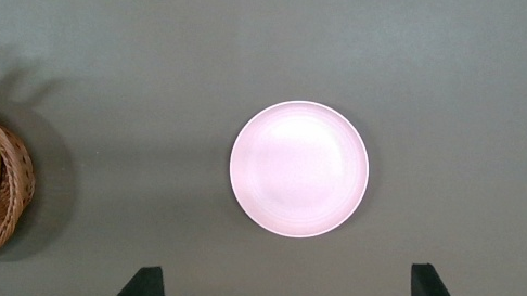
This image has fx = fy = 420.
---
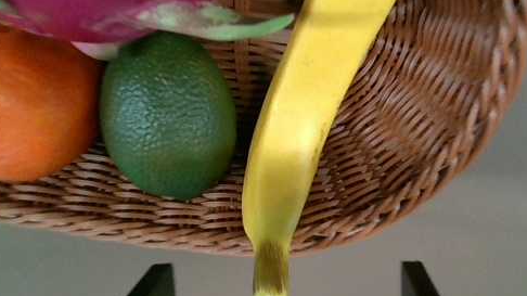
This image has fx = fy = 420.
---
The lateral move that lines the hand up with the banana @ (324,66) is 1.5 centimetres to the right.
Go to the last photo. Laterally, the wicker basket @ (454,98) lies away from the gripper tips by 7.6 centimetres to the right.
